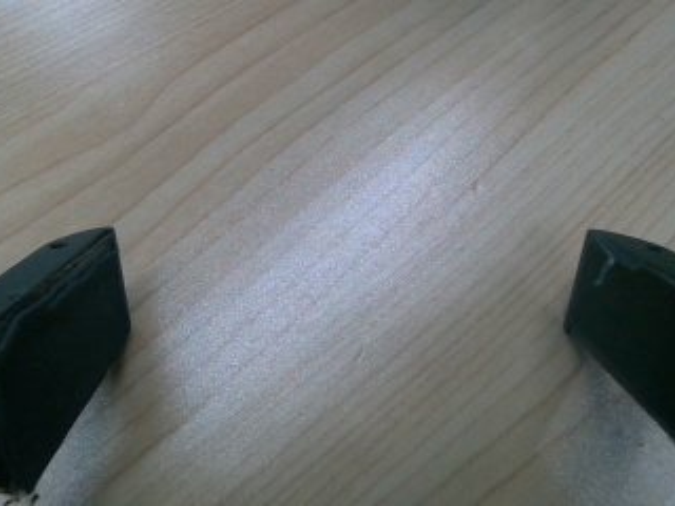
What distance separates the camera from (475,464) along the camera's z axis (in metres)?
0.09

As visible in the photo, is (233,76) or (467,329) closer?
(467,329)

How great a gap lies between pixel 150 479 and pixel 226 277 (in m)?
0.04

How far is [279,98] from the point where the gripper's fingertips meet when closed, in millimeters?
49

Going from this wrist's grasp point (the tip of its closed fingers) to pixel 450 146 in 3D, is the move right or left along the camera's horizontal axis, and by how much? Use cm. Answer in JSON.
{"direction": "right", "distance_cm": 2.3}

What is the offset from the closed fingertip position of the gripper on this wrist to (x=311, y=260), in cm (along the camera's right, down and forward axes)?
(-1.1, 0.0, -0.8)

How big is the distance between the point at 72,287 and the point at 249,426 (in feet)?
0.14

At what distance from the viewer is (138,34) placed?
0.416 ft

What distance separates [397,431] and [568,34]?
0.401 ft

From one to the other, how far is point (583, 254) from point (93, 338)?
8.5 cm

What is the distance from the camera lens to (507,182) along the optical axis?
0.12 m

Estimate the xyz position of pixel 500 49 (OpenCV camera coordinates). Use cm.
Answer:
(4.6, -5.8, 13.2)

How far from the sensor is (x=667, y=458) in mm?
93

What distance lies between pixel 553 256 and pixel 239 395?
0.08 metres

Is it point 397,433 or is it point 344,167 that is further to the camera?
point 344,167

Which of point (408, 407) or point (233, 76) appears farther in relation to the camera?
point (233, 76)

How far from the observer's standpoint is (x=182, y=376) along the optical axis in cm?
9.3

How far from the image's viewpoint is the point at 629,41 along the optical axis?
0.446 feet

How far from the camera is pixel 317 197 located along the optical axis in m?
0.11

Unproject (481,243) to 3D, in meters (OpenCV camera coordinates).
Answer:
(0.034, -0.002, 0.108)

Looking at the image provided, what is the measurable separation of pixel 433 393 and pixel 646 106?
0.10 meters

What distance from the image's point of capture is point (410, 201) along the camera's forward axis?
11.1cm

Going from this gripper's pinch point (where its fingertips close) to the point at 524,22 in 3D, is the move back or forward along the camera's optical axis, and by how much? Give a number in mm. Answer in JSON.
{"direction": "forward", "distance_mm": 25}

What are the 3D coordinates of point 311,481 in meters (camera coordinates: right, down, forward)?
(-0.005, 0.044, 0.087)

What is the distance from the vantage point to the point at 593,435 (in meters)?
0.09
